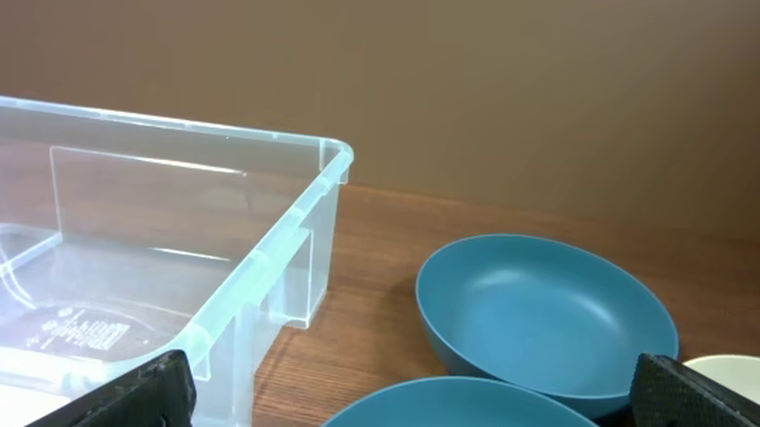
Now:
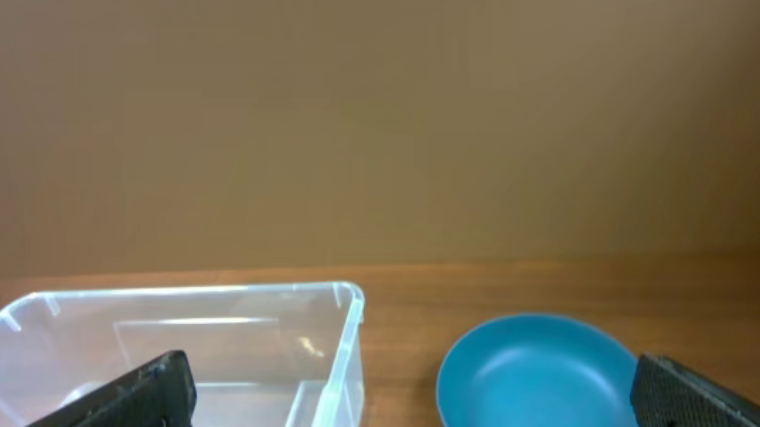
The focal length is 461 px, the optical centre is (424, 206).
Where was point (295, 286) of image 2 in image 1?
[273, 134]
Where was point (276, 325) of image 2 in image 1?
[241, 183]
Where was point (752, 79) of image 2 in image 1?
out of view
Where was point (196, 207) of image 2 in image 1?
[178, 81]
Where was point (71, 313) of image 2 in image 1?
[2, 126]
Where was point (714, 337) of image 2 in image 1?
[730, 302]
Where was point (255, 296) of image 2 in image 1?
[224, 138]
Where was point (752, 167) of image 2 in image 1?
out of view
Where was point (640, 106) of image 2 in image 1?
[683, 47]
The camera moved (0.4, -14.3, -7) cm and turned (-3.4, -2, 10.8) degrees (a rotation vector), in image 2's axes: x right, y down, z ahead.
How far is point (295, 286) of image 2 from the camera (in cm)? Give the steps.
Match in image 1: (273, 134)
Lens distortion: small
Without the rotation = (273, 134) rotated by (3.4, 2, -10.8) degrees = (276, 135)
Disparity in y = 135 − 286 = -151 px
Pixels from centre = 135 − 206 = -71 px
Depth = (focal length × move down − pixels from centre × move ahead) / disparity = (461 × (-14.3) − (-71) × (-7)) / (-151) = (-6592.3 − 497) / (-151) = -7089.3 / (-151) = 46.9 cm
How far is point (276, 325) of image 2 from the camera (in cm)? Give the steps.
Match in image 1: (241, 183)
Lens distortion: small
Without the rotation = (241, 183) rotated by (3.4, 2, -10.8) degrees = (255, 189)
Disparity in y = 189 − 325 = -136 px
Pixels from centre = 189 − 206 = -17 px
Depth = (focal length × move down − pixels from centre × move ahead) / disparity = (461 × (-14.3) − (-17) × (-7)) / (-136) = (-6592.3 − 119) / (-136) = -6711.3 / (-136) = 49.3 cm
